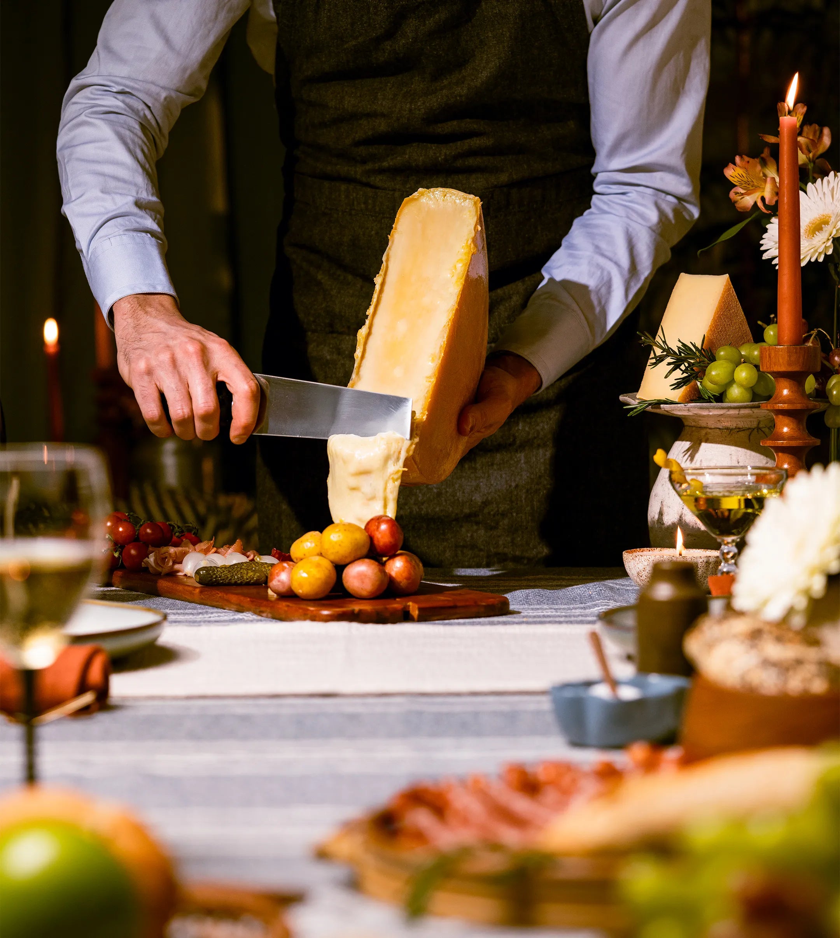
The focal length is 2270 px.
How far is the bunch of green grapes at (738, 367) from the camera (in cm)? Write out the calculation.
Edges: (767, 325), (767, 399)
Physical span ≈ 6.2 cm
Span in pixels = 399 - 325 = 74 px
Depth = focal length * physical span / span in pixels = 2270 * 6.2 / 74 = 190.2 cm
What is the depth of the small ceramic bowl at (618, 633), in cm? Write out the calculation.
Edges: (633, 604), (634, 663)
Physical span ≈ 4.2 cm
Span in pixels = sqrt((634 - 633)^2 + (663 - 604)^2) = 59 px
Depth = focal length * physical span / span in pixels = 2270 * 4.2 / 59 = 161.6 cm
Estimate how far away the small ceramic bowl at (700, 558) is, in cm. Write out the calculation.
Edges: (623, 561), (719, 563)
Physical span ≈ 8.1 cm
Span in pixels = sqrt((719 - 623)^2 + (563 - 561)^2) = 96 px
Depth = focal length * physical span / span in pixels = 2270 * 8.1 / 96 = 191.5 cm
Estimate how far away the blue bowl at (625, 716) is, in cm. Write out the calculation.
Edges: (551, 701), (689, 683)
Physical span ≈ 8.9 cm
Span in pixels = sqrt((689 - 551)^2 + (701 - 683)^2) = 139 px
Depth = focal length * physical span / span in pixels = 2270 * 8.9 / 139 = 145.3 cm
